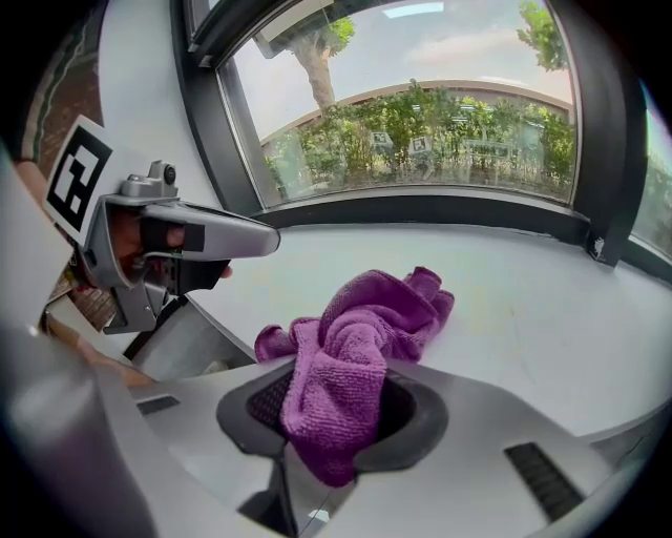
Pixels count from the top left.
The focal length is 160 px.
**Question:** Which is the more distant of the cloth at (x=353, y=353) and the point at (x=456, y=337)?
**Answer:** The point at (x=456, y=337).

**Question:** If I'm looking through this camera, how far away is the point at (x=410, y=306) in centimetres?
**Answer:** Around 10.9 centimeters.

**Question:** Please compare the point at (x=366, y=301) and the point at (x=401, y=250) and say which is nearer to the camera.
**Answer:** The point at (x=366, y=301).

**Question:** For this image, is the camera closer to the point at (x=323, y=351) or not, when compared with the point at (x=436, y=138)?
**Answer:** Yes.

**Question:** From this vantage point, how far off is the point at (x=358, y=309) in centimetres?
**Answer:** Around 11.0 centimeters.

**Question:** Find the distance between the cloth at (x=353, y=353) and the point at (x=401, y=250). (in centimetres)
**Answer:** Around 17.3 centimeters.

